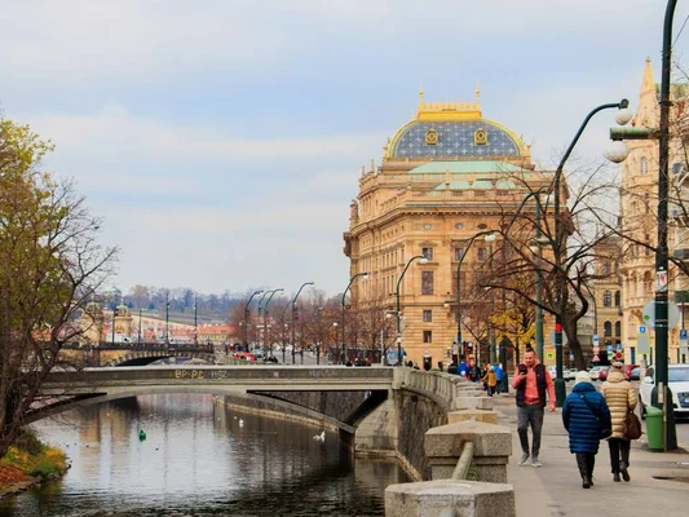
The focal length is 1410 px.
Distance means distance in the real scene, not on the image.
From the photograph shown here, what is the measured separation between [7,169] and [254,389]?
15294mm

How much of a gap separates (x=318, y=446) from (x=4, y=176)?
88.1ft

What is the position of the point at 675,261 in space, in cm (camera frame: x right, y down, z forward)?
(576, 6, 2460)

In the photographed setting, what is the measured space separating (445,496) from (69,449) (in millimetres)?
69275

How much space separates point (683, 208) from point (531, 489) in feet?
19.7

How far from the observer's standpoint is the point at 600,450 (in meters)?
26.7

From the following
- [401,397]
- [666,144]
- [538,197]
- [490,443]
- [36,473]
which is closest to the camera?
[490,443]

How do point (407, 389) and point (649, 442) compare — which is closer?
point (649, 442)

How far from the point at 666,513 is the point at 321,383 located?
162 ft

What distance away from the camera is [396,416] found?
68337 millimetres

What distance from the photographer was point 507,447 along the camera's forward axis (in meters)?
16.0

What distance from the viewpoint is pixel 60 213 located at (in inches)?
2319

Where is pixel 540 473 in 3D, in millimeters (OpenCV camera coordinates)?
(3014, 3301, 21668)

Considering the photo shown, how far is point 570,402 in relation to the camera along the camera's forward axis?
63.9 ft

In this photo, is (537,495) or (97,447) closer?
(537,495)

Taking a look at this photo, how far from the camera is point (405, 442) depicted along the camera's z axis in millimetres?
65089

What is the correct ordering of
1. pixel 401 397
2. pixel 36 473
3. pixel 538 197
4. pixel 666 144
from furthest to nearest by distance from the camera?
pixel 401 397
pixel 36 473
pixel 538 197
pixel 666 144

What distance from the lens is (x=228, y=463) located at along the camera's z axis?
67517mm

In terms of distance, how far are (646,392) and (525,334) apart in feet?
79.1

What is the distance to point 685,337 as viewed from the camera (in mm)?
42936

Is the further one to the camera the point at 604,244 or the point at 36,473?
the point at 36,473

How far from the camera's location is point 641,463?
24.1 meters

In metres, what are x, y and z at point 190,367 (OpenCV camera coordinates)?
(-7.07, 5.02, 64.82)
